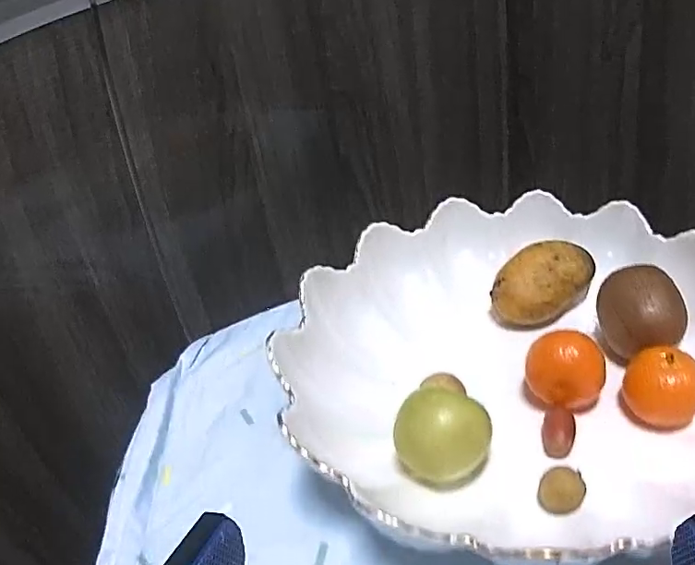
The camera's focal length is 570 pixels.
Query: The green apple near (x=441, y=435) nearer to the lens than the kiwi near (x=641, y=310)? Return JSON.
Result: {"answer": true}
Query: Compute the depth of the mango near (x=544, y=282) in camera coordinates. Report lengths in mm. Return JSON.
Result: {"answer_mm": 350}
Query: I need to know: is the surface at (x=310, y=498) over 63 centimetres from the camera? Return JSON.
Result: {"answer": false}
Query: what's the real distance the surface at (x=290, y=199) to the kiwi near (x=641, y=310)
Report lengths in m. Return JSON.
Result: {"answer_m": 0.343}
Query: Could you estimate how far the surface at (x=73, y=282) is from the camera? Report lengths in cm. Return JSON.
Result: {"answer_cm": 43.3}
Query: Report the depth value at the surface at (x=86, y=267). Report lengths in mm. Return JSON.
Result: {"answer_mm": 436}
